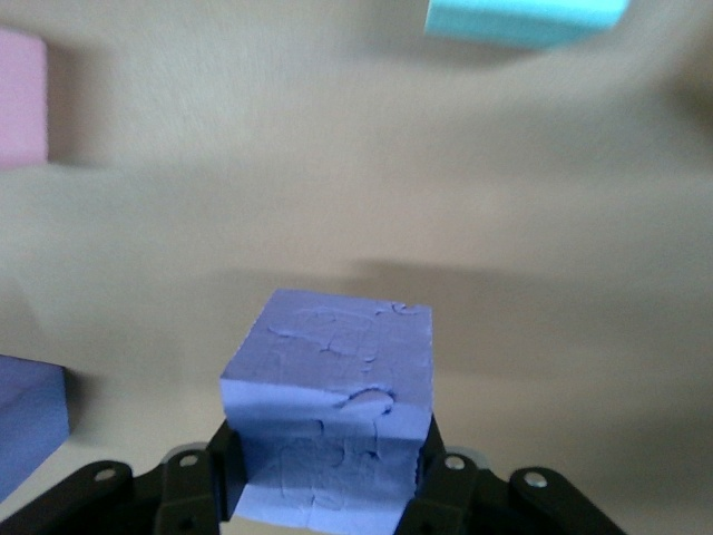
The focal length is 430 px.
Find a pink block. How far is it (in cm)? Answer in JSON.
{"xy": [23, 52], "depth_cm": 19.6}
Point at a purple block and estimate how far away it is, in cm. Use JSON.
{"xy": [328, 381], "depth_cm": 12.1}
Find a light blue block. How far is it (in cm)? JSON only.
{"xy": [514, 22], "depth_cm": 15.6}
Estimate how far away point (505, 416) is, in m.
0.26
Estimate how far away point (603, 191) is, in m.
0.20
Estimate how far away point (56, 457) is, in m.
0.30
